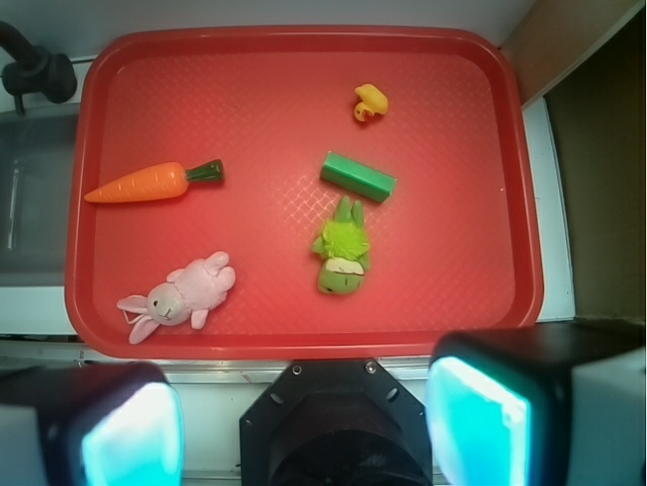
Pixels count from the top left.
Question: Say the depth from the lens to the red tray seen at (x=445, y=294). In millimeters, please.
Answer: Approximately 287mm.

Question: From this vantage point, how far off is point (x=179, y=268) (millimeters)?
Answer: Point (x=179, y=268) sits about 286mm away.

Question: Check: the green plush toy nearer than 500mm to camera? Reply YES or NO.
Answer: YES

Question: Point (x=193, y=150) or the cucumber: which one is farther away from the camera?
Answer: This image doesn't seem to have a cucumber in it.

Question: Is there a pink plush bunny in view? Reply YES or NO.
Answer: YES

